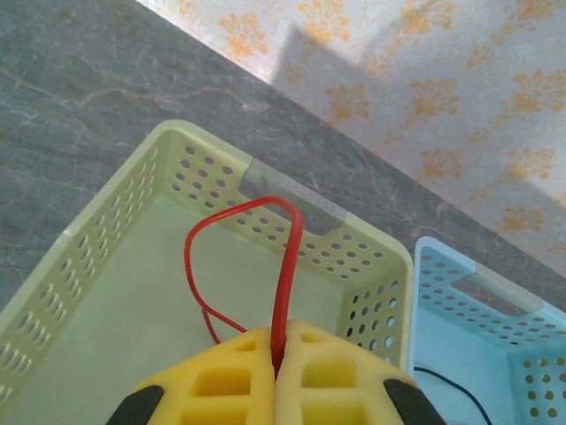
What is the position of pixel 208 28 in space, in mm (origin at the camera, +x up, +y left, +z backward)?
(208, 84, -392)

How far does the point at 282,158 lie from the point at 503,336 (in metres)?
0.29

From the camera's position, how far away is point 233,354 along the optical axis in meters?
0.07

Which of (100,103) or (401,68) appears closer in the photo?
(100,103)

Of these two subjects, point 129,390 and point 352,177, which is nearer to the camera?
point 129,390

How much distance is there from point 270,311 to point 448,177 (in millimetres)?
307

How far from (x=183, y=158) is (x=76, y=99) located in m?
0.13

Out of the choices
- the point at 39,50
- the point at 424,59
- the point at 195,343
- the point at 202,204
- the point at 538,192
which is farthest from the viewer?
the point at 538,192

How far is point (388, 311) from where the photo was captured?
0.26 metres

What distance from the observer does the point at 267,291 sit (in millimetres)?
290

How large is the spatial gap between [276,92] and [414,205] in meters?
0.22

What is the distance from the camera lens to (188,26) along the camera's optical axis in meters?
0.40

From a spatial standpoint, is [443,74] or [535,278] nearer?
[443,74]

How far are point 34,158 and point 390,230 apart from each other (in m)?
0.34

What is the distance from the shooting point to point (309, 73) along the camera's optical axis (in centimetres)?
40.0

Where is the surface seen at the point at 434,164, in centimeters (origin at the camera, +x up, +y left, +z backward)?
(6.1, -19.2, -44.2)

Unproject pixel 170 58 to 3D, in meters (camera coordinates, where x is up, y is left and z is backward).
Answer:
(0.165, 0.121, -0.370)

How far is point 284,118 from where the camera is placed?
1.332 ft

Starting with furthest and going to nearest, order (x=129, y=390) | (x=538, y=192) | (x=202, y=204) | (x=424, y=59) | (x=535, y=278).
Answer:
(x=535, y=278), (x=538, y=192), (x=424, y=59), (x=202, y=204), (x=129, y=390)

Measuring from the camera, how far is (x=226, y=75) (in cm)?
39.6

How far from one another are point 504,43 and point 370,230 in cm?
22.8

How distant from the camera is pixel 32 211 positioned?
0.24 meters

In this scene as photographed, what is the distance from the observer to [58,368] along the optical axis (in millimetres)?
206
